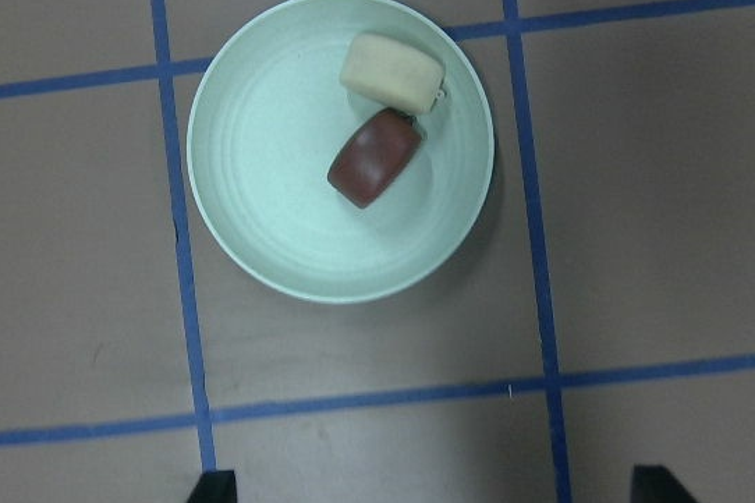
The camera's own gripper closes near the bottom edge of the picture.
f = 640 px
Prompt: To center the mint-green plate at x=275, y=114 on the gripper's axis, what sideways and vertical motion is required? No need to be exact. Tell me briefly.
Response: It's 8 centimetres to the left and 12 centimetres up.

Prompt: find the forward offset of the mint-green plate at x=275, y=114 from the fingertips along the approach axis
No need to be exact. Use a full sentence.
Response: For the fingertips to be even with the mint-green plate at x=275, y=114, the arm must advance 30 centimetres.

